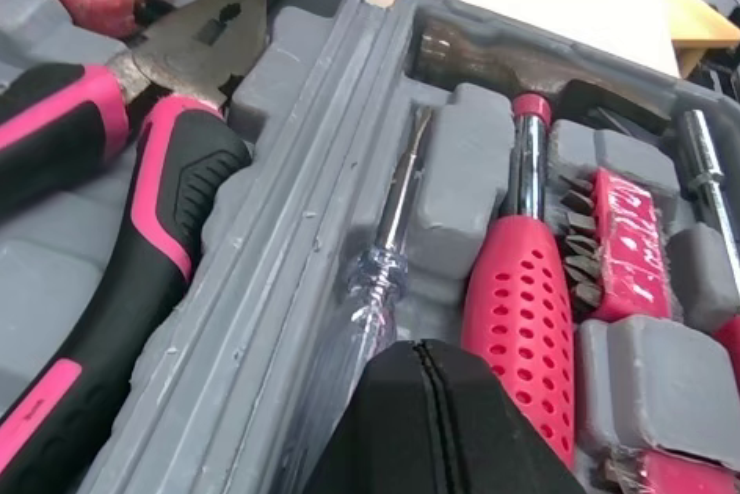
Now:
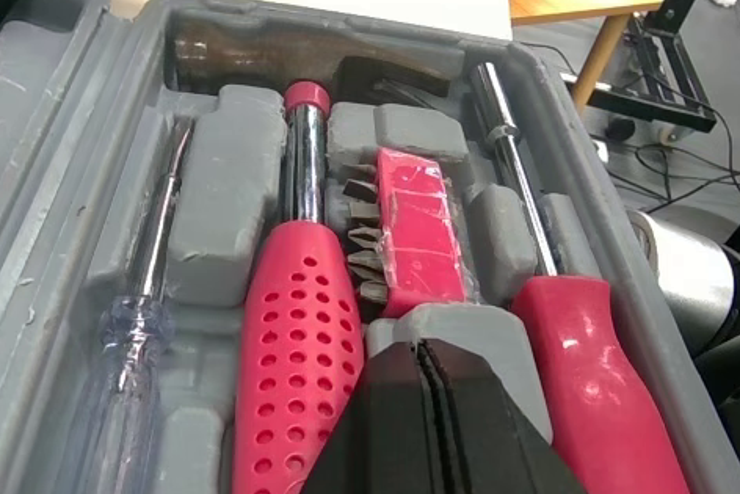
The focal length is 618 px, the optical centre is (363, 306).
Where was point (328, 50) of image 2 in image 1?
[555, 70]
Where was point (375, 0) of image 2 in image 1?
[553, 18]
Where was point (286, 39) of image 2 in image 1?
[517, 51]
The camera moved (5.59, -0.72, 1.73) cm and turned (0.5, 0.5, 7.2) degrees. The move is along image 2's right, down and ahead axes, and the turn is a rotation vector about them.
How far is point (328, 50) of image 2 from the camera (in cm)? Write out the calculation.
Match in image 1: (555, 70)
Lens distortion: small
Corrected for the turn = (555, 70) rotated by (-0.5, -0.5, -7.2) degrees = (518, 55)
Shift in x = 518 - 328 = 190 px
Pixels from centre = 518 - 363 = 155 px
Depth = (focal length · move right - pixels from centre · move ahead) / shift = (618 · 5.59 - 155 · 1.73) / 190 = (3454.62 - 268.15) / 190 = 3186.47 / 190 = 16.8 cm
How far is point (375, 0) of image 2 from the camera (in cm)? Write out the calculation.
Match in image 1: (553, 18)
Lens distortion: small
Corrected for the turn = (553, 18) rotated by (-0.5, -0.5, -7.2) degrees = (509, 4)
Shift in x = 509 - 375 = 134 px
Pixels from centre = 509 - 363 = 146 px
Depth = (focal length · move right - pixels from centre · move ahead) / shift = (618 · 5.59 - 146 · 1.73) / 134 = (3454.62 - 252.58) / 134 = 3202.04 / 134 = 23.9 cm
